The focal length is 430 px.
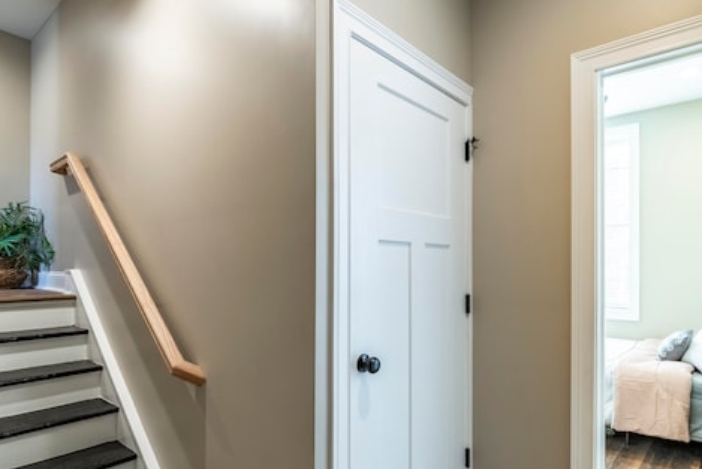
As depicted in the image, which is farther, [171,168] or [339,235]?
[171,168]

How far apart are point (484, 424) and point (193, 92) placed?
1.94 metres

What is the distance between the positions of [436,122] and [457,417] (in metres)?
1.34

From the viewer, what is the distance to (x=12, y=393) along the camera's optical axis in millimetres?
2145

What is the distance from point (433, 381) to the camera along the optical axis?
1.80 metres

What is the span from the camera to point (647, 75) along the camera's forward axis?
3441 mm

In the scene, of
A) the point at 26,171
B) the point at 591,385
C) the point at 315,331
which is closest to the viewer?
the point at 315,331

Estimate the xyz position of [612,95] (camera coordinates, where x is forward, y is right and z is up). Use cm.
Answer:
(390, 245, 129)

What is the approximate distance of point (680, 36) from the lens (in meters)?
1.49

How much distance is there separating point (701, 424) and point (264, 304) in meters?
3.00

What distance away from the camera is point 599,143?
167 centimetres

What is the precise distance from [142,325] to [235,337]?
31.4 inches

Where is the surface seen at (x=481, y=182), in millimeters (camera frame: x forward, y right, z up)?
(2026, 626, 245)

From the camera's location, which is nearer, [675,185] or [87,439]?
[87,439]

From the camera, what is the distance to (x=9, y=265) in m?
3.29

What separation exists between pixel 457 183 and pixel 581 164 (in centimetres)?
53

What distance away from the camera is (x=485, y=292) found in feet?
6.48

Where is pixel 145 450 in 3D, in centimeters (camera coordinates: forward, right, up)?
(204, -94, -101)

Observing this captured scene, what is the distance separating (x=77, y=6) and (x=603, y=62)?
3.10 metres

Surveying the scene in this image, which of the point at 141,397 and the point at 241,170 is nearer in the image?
the point at 241,170

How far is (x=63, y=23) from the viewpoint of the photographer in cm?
321

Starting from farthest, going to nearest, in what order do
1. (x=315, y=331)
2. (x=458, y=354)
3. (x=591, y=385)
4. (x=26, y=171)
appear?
1. (x=26, y=171)
2. (x=458, y=354)
3. (x=591, y=385)
4. (x=315, y=331)

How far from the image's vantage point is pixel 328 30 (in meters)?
1.41
